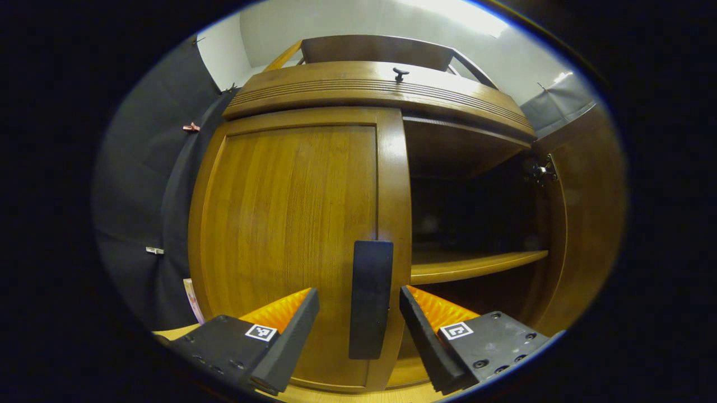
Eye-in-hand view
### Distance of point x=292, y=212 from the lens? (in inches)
6.6 in

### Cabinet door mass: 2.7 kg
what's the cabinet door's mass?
The cabinet door's mass is 2.7 kg.

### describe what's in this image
A fisheye view from a two-fingered gripper facing a wooden cabinet, with its left door closed and its right side open to show a shelf.

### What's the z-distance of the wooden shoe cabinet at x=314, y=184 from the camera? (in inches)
6.8 in

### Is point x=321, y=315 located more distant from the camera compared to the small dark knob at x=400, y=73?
nope

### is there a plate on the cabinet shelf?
No, none visible.

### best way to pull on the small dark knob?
Pinch it between both fingers, pull straight out gently.

